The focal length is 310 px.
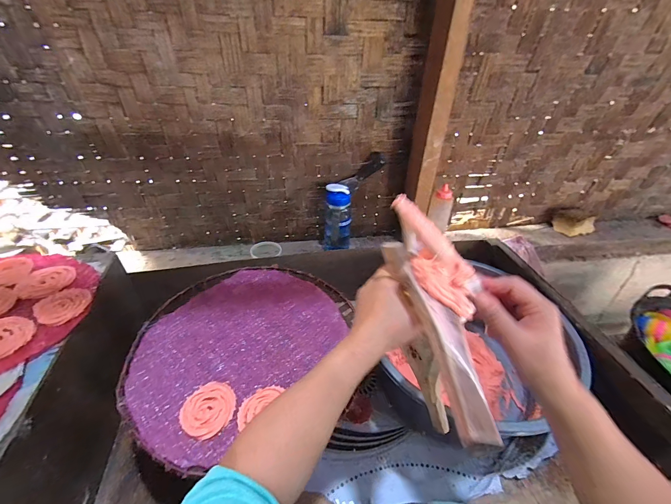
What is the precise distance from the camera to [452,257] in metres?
0.313

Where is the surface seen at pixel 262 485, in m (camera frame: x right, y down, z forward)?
(-0.063, 0.198, 0.265)

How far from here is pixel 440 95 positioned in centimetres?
65.5

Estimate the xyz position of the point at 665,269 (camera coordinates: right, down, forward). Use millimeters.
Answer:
(1170, 63, 1105)

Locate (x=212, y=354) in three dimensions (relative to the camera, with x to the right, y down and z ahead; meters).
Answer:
(-0.207, 0.171, 0.521)

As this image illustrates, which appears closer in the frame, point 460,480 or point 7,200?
point 460,480

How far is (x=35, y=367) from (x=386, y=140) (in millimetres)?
799

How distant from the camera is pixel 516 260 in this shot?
78.2 cm

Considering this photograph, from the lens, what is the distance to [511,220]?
1067 mm

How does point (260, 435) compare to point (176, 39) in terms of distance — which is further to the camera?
point (176, 39)

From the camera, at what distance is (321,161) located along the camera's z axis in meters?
0.804

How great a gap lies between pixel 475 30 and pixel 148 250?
99.9cm

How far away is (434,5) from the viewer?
0.605m

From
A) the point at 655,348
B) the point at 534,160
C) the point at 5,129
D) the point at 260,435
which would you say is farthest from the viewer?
the point at 534,160

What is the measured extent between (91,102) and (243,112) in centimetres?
30.7

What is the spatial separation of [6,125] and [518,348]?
1.027m

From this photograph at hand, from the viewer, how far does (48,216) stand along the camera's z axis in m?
0.965

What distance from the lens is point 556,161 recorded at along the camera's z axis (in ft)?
3.046

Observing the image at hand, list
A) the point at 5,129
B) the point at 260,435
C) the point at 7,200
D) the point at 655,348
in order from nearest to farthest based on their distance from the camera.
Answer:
the point at 260,435, the point at 5,129, the point at 655,348, the point at 7,200

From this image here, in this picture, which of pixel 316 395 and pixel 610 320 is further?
pixel 610 320

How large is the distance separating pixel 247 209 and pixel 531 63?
79.2 cm

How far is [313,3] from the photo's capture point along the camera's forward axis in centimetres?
58.5

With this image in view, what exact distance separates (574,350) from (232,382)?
0.626 metres
